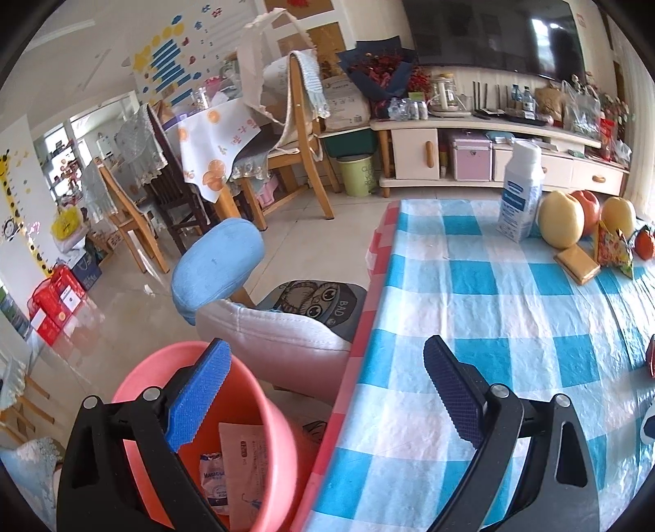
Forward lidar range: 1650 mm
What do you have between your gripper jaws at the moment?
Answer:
Nothing, they're open and empty.
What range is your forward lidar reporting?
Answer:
1650 mm
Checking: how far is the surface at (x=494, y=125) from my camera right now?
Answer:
913 mm
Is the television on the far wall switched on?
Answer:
No, its screen is dark.
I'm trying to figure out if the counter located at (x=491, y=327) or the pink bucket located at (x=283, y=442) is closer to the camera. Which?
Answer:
The pink bucket
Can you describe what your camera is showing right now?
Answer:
A living and dining room with a blue-and-white checked tablecloth holding fruit, a white bottle and snack packets, next to a pink bin, with chairs and a TV stand further back.
